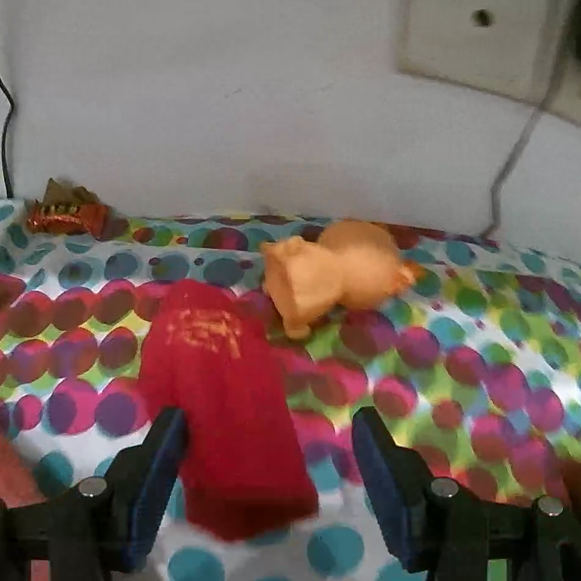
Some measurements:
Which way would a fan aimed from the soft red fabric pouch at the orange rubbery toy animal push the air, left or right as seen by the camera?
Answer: right
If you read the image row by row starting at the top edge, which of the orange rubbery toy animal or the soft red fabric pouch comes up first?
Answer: the orange rubbery toy animal
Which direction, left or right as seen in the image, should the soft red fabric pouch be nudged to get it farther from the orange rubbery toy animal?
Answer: left
